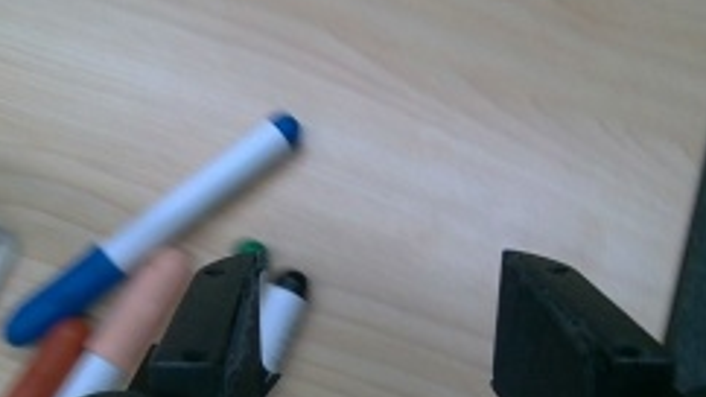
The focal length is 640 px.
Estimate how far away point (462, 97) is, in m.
0.267
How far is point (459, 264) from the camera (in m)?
0.246
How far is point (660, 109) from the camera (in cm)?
26.4
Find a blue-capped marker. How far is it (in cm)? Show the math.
Position in the image: (71, 293)
Endpoints: (7, 339), (295, 121)
Span in the image = sqrt((295 - 7)^2 + (339 - 121)^2) = 361 px
Actual span: about 13.4 cm
Distance from the camera = focal length * actual span / span in the image = 640 * 13.4 / 361 = 23.8 cm
